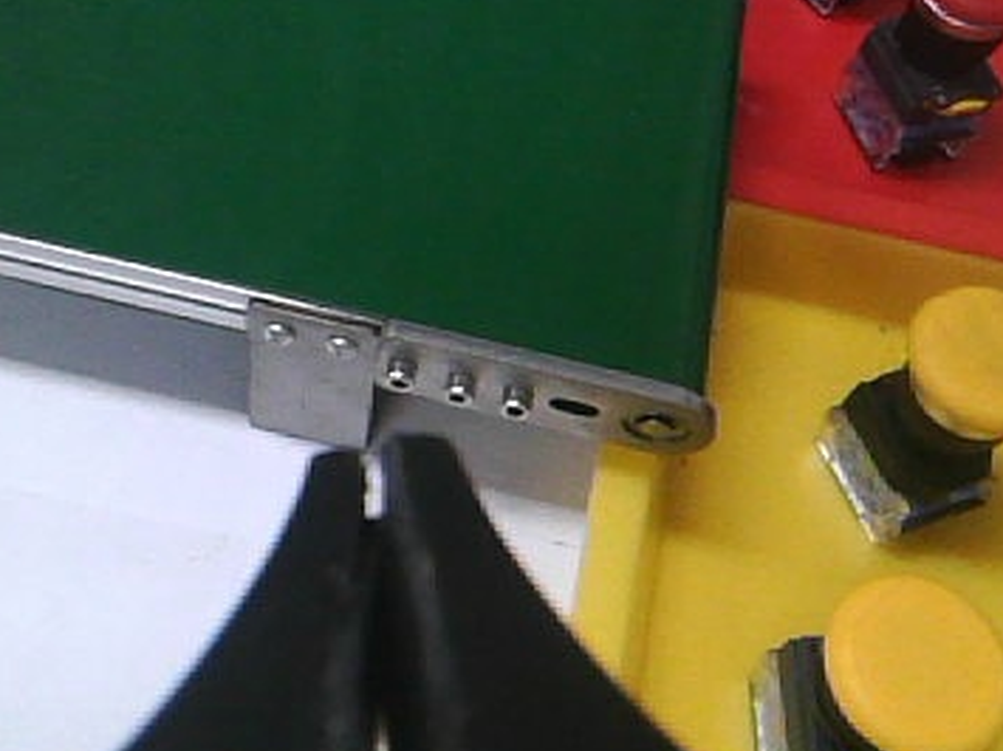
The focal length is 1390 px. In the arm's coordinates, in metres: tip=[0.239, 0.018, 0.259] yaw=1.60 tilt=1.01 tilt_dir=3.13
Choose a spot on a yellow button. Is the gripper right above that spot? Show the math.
Yellow button: at (919, 664)
Where the gripper would land: below the image
Offset right in the image ≈ 0.114 m
Offset up in the image ≈ 0.047 m
Image right, in the arm's axes = (cos(yaw), sin(yaw)) = (cos(1.60), sin(1.60)) = (-0.029, 1.000)
Image up, in the arm's axes = (-sin(yaw), cos(yaw)) = (-1.000, -0.029)
Move = offset right · image right + offset up · image up = 0.114 · (-0.029, 1.000) + 0.047 · (-1.000, -0.029) = (-0.050, 0.113) m
New position = tip + move = (0.239, 0.018) + (-0.050, 0.113) = (0.189, 0.131) m
Length of the move = √((-0.050)² + 0.113²) = 0.124 m
Lined up (within 0.02 m)? 0.124 ≥ 0.02, so no
